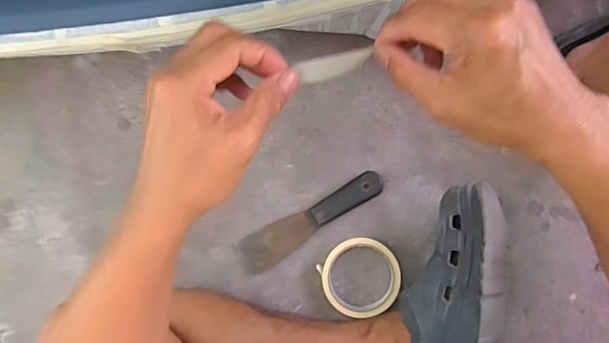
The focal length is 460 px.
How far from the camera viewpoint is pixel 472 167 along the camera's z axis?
566 millimetres

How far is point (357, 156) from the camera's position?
59.0 centimetres

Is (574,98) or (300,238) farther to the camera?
(300,238)

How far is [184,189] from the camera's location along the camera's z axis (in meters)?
0.28

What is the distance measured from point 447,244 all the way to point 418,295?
70 mm

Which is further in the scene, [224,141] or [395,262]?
[395,262]

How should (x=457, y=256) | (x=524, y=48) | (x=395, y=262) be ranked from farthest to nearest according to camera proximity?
(x=395, y=262), (x=457, y=256), (x=524, y=48)

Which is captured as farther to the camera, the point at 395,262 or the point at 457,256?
the point at 395,262

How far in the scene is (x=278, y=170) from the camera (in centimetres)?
60.1

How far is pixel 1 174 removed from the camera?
0.64 metres

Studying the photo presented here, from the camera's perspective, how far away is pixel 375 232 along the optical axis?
580 millimetres

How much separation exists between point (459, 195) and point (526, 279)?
169 millimetres

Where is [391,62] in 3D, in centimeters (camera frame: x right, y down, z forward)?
(5.7, -7.2, 30.2)

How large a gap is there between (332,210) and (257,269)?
0.401ft

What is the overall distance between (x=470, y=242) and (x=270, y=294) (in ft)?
0.85

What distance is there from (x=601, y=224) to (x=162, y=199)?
0.27 metres

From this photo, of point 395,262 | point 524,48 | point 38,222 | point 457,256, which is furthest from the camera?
point 38,222

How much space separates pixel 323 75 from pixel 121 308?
19.7 centimetres

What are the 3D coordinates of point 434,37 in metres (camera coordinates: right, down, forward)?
(0.076, -0.078, 0.267)

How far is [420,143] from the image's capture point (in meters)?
0.58

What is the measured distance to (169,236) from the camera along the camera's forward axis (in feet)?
0.95

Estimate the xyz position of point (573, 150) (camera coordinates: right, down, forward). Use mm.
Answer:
(156, -12, 264)

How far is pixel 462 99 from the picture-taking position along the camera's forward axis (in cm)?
27.4
